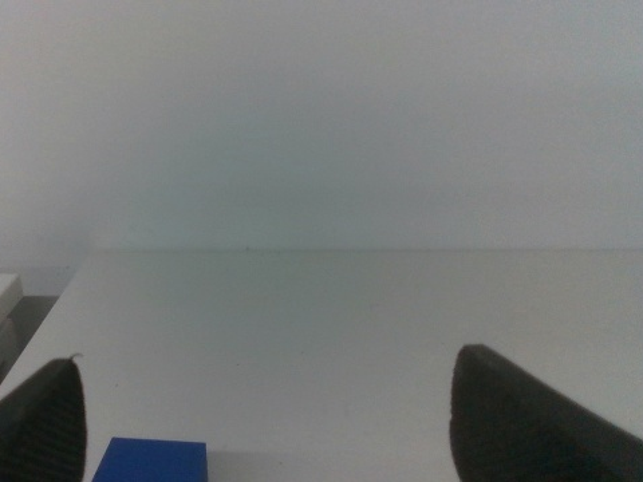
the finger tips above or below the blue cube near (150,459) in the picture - above
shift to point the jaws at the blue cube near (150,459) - left 5.3cm / down 14.2cm
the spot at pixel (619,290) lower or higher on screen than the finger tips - higher
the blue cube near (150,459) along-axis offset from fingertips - 14.2cm
